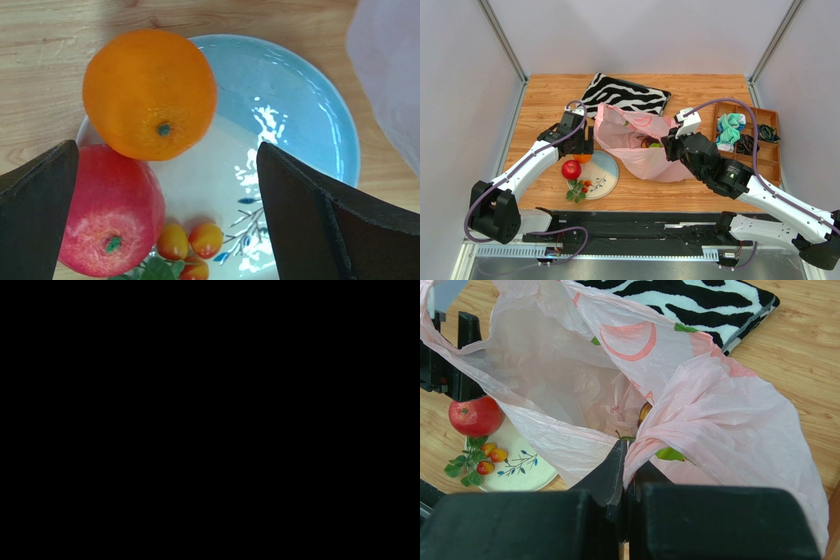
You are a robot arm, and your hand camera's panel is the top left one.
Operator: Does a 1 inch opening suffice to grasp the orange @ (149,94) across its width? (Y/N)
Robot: N
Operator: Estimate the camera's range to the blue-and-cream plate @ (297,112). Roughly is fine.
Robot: about 25 centimetres
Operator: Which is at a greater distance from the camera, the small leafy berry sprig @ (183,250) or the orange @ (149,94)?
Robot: the small leafy berry sprig
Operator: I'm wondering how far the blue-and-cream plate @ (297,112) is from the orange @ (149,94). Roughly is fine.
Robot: about 13 centimetres
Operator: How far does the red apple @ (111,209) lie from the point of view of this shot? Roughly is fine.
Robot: about 19 centimetres
